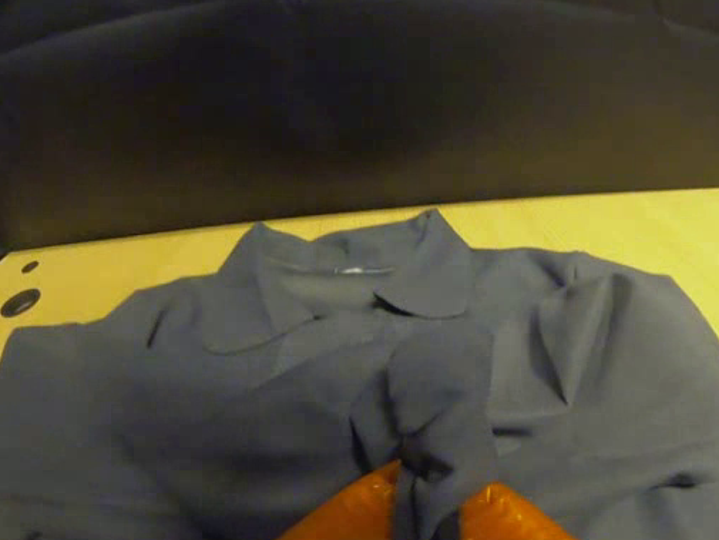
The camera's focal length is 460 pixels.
(1) What's the length of the vector from pixel (210, 282) to the grey garment seen at (316, 396)? I need it in inches. Return JSON.
Solution: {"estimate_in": 6}
(2) Report the depth value at the grey garment seen at (316, 396). I need it in inches. Return JSON.
Solution: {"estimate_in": 9}
(3) Looking from the camera, how much further away is pixel (97, 183) than pixel (702, 268)? I need it in inches. Return JSON.
Solution: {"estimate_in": 5}
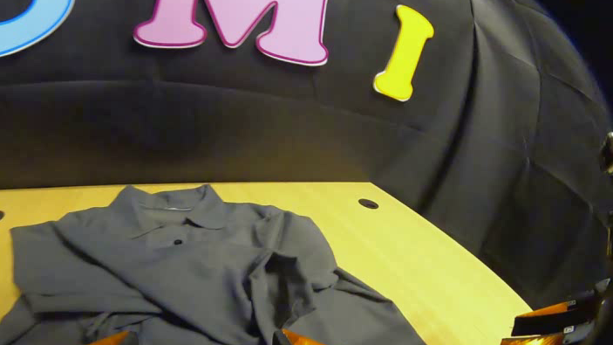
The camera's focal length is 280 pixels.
(4) What's the length of the vector from pixel (3, 197) to the collar seen at (173, 209)? I need it in inches. Return JSON.
Solution: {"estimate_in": 16}
(5) Report the depth value at the garment seen at (182, 285). I need it in inches. Return JSON.
Solution: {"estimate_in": 9}
(6) Looking from the camera, how much further away is pixel (404, 72) than the collar seen at (173, 209)? I need it in inches. Return JSON.
Solution: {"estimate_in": 8}
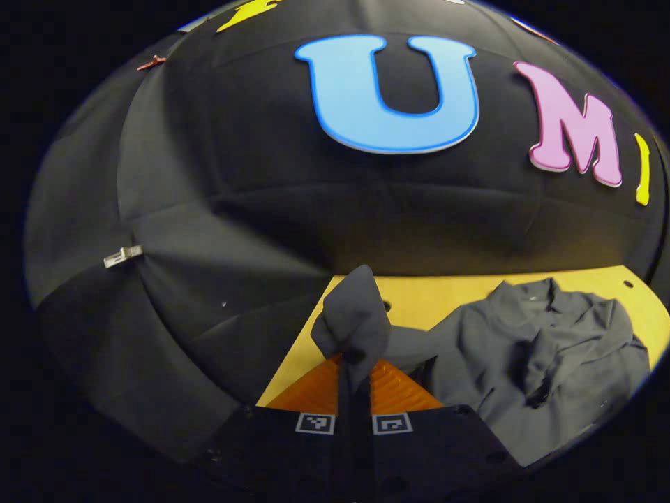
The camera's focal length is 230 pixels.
(7) What's the length of the vector from the table seen at (440, 293) to pixel (287, 106)? I need it in inches. Return JSON.
Solution: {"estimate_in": 21}
(8) Report the depth value at pixel (352, 86). I need it in inches. Return JSON.
Solution: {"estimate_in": 11}
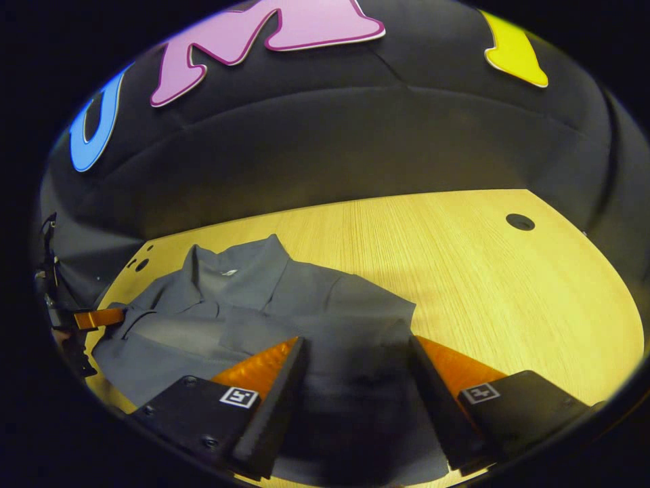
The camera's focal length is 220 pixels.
(9) What's the length of the vector from the table seen at (495, 285) to pixel (474, 223)? I need it in inches. Return JSON.
Solution: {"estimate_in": 5}
(10) Report the depth value at the table seen at (495, 285). I need it in inches. Return JSON.
Solution: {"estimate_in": 7}
